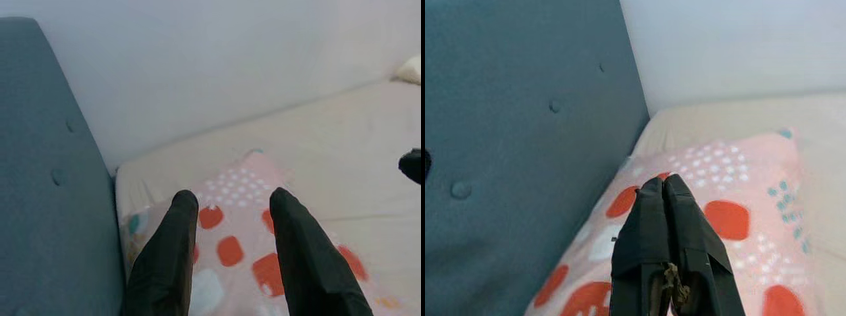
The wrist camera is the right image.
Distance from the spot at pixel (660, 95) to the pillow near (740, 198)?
53.8 centimeters.

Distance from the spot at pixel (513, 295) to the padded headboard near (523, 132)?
23.3 centimeters.

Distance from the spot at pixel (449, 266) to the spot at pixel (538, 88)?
27.7 centimeters.

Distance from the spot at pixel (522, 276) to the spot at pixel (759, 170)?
38.4 centimeters.

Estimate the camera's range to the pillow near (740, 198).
36.1 centimeters.

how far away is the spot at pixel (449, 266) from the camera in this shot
30.4 centimeters.

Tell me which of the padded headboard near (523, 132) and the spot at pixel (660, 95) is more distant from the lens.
The spot at pixel (660, 95).

